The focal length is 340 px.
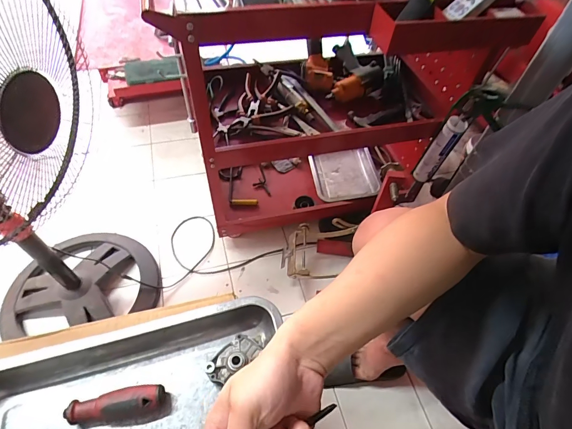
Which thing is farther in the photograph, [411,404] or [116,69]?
[116,69]

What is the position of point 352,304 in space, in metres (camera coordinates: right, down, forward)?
(0.065, 0.087, 0.335)

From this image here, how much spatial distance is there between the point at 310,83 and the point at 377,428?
913 mm

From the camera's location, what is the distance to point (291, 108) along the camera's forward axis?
0.938 meters

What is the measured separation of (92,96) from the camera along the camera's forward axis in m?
1.373

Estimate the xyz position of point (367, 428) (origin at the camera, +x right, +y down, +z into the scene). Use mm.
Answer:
(193, 509, 819)

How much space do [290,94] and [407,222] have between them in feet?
2.286

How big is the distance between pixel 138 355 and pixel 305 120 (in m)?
0.694

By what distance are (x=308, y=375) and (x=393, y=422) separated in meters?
0.676

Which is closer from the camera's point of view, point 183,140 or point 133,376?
point 133,376

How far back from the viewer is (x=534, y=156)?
28.8cm

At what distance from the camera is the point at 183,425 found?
0.421 metres

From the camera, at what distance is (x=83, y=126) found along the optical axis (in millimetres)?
1370

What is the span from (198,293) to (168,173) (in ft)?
1.701

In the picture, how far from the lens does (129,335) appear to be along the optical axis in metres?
0.466

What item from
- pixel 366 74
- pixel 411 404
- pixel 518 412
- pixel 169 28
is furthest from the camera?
pixel 366 74

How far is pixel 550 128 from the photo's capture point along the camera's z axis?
0.281m

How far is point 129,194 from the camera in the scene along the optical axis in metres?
1.309

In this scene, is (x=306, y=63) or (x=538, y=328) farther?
(x=306, y=63)

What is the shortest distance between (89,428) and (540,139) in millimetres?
566

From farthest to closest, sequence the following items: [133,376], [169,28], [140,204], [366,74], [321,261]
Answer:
1. [140,204]
2. [321,261]
3. [366,74]
4. [169,28]
5. [133,376]

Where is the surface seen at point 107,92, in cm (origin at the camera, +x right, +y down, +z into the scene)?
(-70.9, -48.3, 136.3)

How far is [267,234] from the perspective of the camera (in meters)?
1.105
